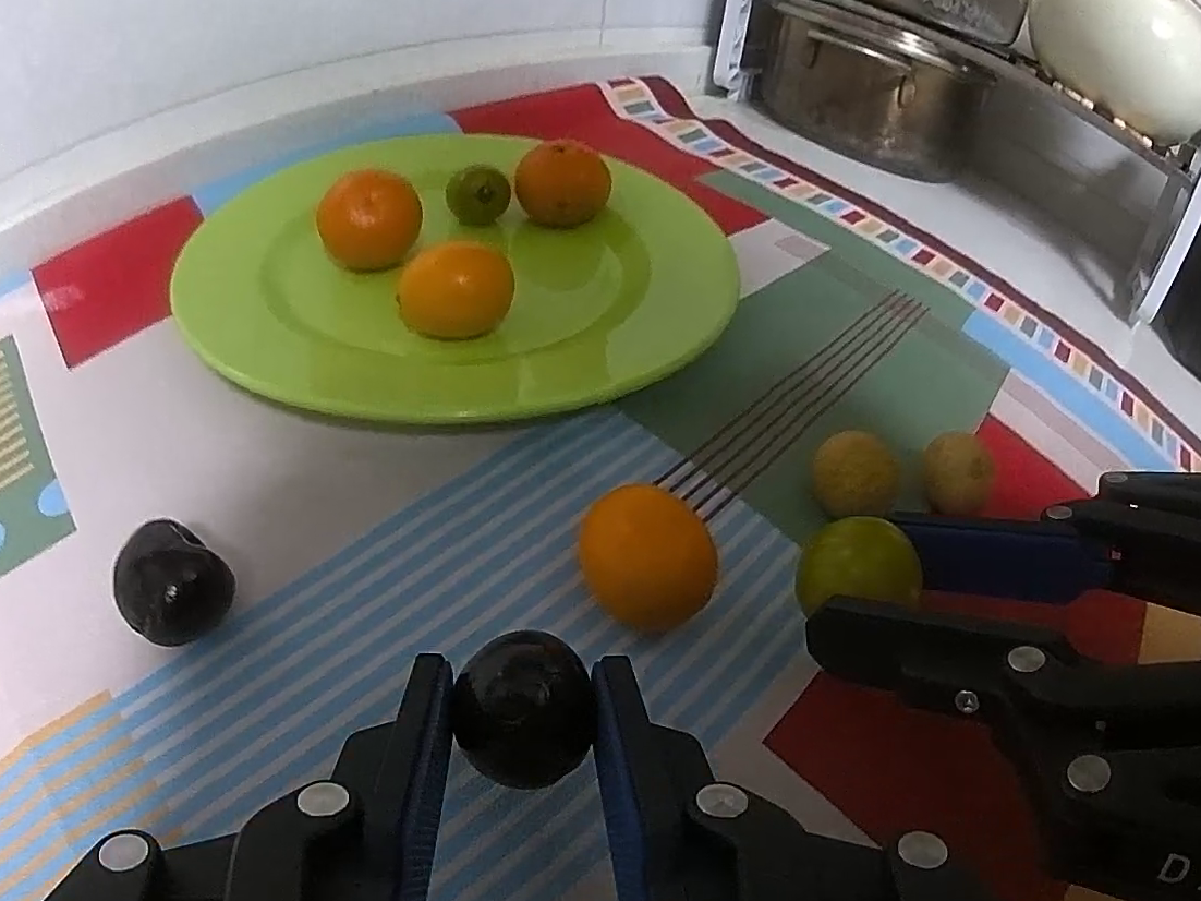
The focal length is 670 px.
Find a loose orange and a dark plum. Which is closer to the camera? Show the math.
Loose orange: at (646, 554), depth ≈ 14.2 cm
Dark plum: at (522, 708), depth ≈ 10.7 cm
Compare the depths: 10.7 < 14.2
Closer to the camera: dark plum
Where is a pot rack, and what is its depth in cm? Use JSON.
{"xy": [965, 49], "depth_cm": 30.0}
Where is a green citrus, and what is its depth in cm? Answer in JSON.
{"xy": [856, 563], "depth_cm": 12.9}
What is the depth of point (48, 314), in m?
0.23
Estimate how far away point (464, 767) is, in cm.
13.4
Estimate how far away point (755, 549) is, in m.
0.17
